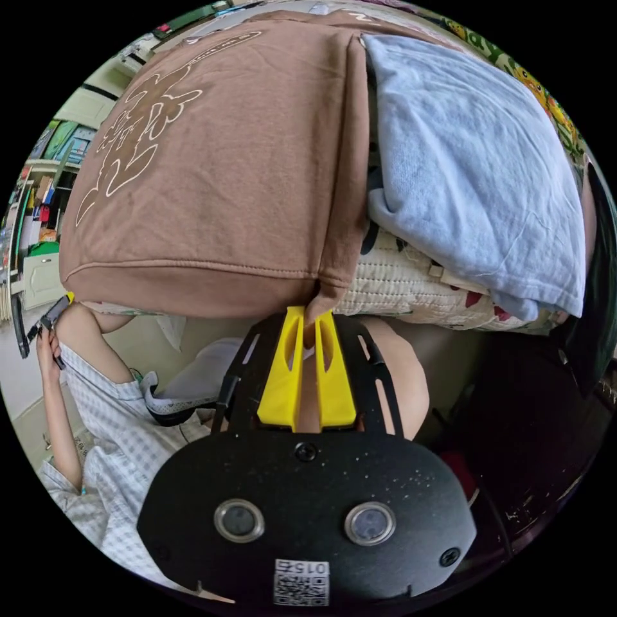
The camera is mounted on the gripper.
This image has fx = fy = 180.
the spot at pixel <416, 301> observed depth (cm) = 15.9
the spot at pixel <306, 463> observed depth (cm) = 4.2
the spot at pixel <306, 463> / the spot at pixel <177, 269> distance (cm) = 15.3
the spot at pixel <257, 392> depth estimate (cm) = 6.8
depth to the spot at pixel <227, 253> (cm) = 12.0
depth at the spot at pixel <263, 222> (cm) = 11.6
